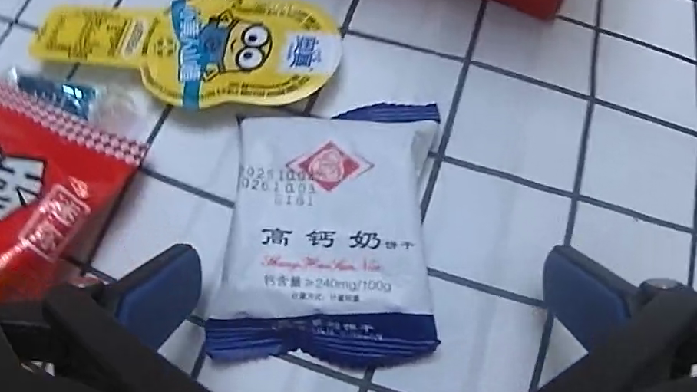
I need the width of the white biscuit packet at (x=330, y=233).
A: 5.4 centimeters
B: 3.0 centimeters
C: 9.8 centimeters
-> A
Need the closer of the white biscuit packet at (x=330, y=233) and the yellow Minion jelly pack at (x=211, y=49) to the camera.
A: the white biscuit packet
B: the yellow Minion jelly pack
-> A
